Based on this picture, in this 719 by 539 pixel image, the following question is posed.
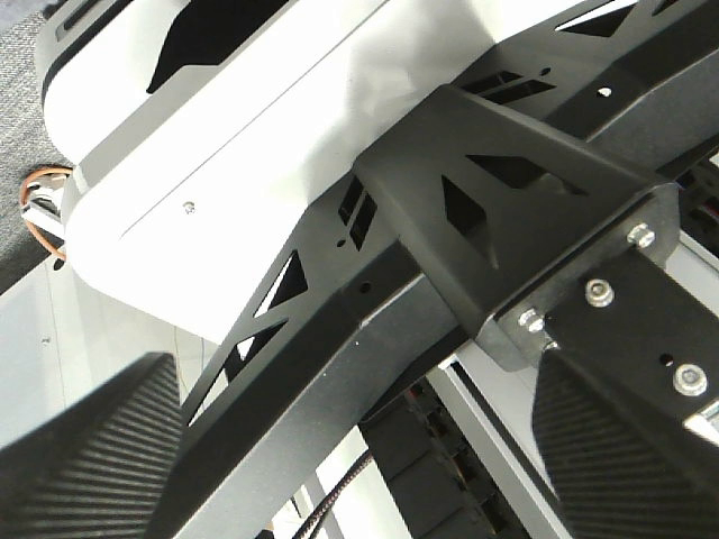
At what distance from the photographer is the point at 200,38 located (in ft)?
1.204

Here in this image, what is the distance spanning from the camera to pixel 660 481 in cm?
7.8

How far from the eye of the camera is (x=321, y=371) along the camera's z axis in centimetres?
27.6

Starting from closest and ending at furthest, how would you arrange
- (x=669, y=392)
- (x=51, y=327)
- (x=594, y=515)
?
(x=594, y=515) < (x=669, y=392) < (x=51, y=327)

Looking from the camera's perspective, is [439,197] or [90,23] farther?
[90,23]

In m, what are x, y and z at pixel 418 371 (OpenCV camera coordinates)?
(0.036, 0.074, 0.323)

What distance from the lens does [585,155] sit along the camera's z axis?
222mm

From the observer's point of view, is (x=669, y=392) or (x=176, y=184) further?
(x=176, y=184)

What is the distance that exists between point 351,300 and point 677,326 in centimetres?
15.1

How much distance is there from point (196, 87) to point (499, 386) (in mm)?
252

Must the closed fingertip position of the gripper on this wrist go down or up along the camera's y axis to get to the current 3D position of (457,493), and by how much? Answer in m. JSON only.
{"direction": "down", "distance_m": 0.099}

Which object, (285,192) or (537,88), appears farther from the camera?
(285,192)

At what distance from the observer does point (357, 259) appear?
1.002ft

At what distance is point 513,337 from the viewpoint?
212 millimetres

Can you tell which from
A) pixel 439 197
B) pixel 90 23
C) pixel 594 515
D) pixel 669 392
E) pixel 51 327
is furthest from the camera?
pixel 51 327

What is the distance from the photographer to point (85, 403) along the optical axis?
0.301 ft

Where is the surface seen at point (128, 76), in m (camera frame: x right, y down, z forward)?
(-0.157, -0.115, 0.383)

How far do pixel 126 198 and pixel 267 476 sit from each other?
0.650 ft

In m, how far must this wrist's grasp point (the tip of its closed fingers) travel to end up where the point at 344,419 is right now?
0.193

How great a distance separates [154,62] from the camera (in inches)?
14.96

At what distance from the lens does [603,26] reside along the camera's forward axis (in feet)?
1.008

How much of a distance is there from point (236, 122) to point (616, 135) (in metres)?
0.218

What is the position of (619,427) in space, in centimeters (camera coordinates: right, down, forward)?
(4.1, 2.9, 8.8)

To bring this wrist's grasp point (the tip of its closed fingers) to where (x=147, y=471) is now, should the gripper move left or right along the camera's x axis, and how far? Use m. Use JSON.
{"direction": "left", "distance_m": 0.039}

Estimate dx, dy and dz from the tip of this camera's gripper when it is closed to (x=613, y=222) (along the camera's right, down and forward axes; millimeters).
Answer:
(89, -39, 72)

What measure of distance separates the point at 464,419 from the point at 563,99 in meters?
0.210

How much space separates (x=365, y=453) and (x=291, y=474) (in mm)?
68
